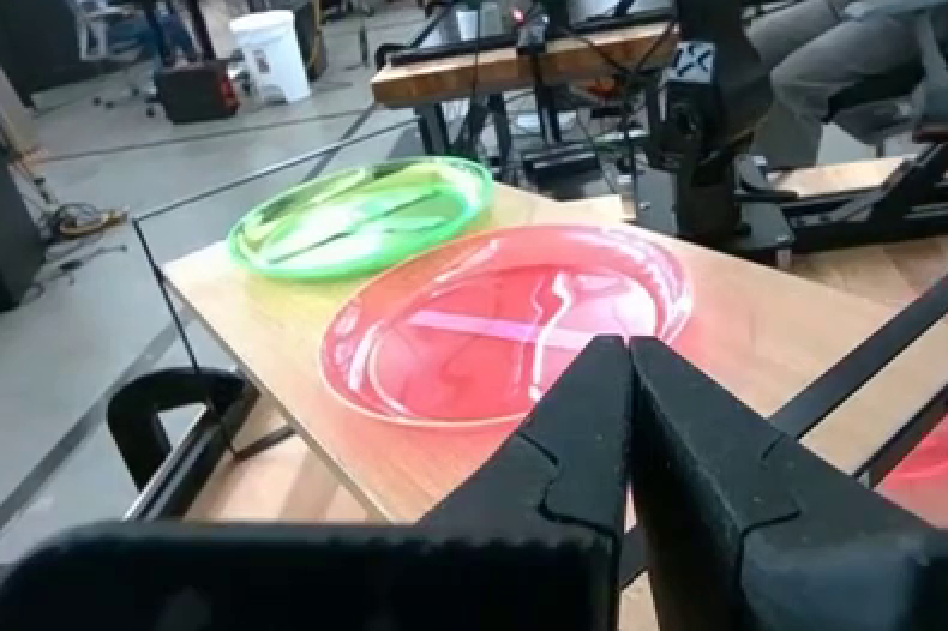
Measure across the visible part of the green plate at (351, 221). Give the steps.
Real size ≈ 15.3 cm
Edges: (230, 253), (491, 188)
Size in the image = √((491 − 230)² + (253 − 188)²) = 269 px
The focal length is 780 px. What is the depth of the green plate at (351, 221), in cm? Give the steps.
Distance from the camera = focal length × real size ÷ size in the image = 780 × 15.3 ÷ 269 = 44.4 cm
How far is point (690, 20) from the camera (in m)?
0.582
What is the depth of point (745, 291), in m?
0.337
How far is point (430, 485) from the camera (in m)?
0.256
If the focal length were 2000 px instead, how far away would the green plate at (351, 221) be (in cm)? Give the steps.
Distance from the camera = focal length × real size ÷ size in the image = 2000 × 15.3 ÷ 269 = 113.8 cm
